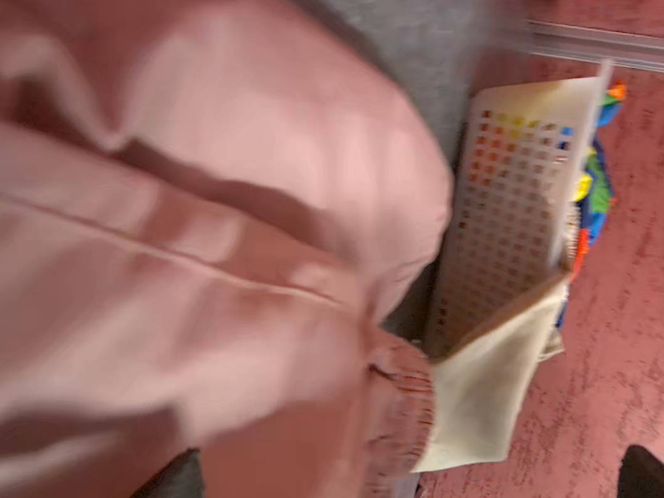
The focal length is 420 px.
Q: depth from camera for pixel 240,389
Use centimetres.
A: approx. 12.1 centimetres
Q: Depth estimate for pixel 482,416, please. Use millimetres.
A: approx. 347 millimetres
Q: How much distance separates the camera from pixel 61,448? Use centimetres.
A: approx. 9.2 centimetres
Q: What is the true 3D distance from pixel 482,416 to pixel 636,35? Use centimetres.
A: approx. 50.8 centimetres
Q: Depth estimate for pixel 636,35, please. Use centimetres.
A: approx. 48.6 centimetres
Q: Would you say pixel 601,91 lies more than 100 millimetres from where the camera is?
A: yep
